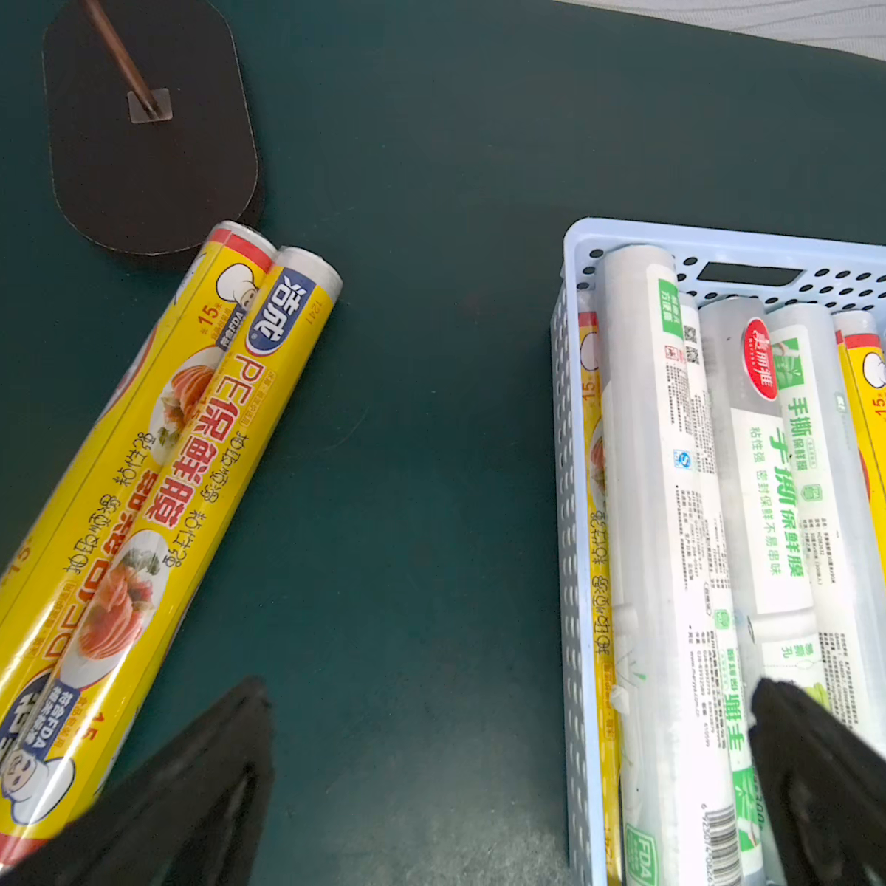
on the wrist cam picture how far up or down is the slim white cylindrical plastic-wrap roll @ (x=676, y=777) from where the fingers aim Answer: 126 millimetres down
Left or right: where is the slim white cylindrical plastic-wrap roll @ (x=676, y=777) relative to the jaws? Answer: right
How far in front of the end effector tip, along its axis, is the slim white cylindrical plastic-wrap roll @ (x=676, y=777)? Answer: 61 millimetres
